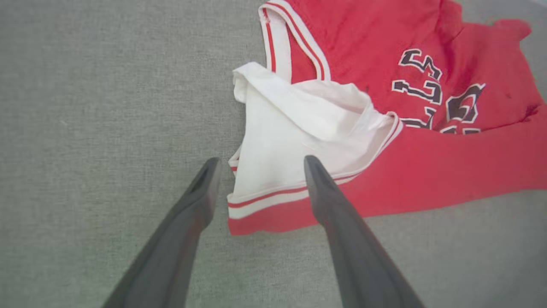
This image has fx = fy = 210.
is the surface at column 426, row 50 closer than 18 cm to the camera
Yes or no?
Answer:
no
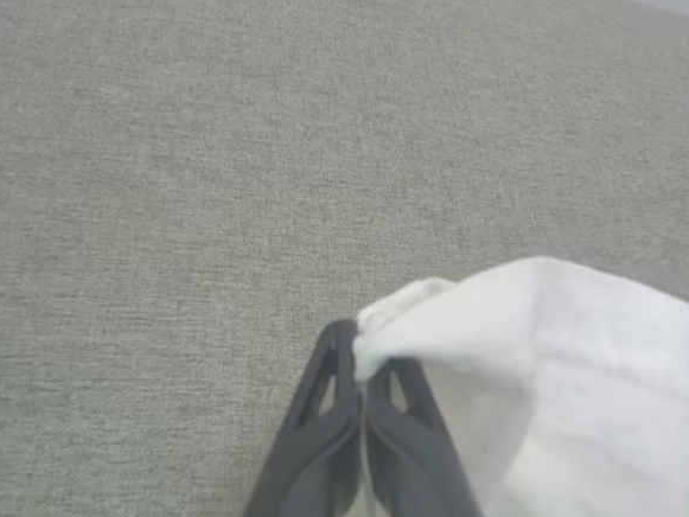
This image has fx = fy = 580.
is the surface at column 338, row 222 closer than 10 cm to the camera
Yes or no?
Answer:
no
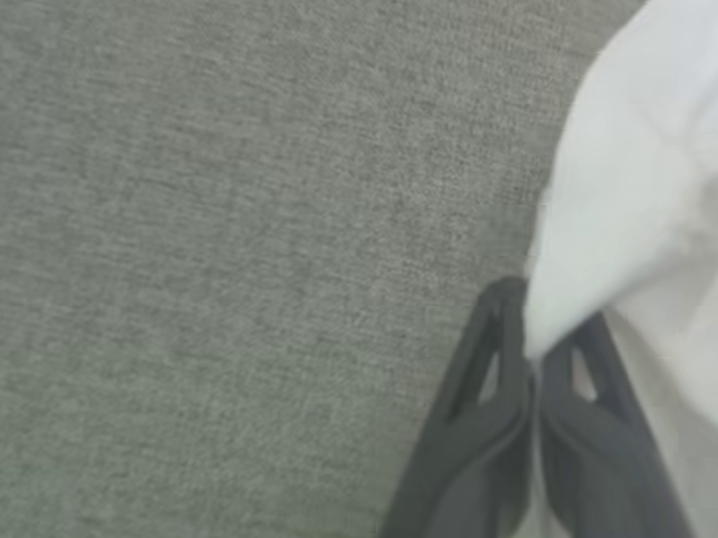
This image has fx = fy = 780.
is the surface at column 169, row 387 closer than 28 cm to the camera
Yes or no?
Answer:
yes
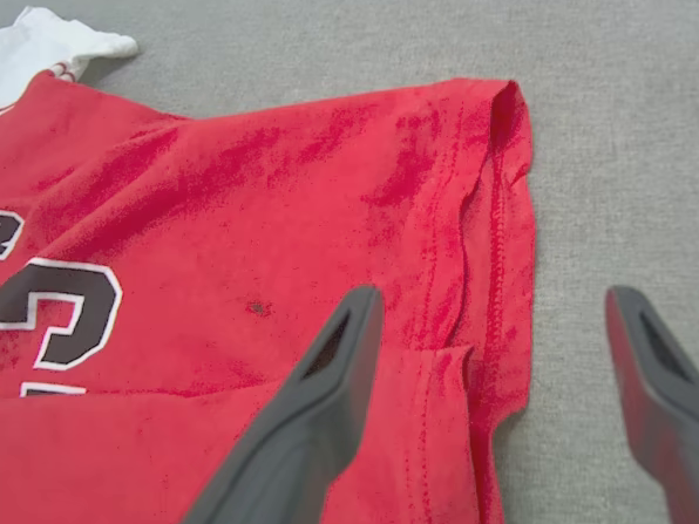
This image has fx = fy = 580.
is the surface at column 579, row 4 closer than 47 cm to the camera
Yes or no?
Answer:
yes
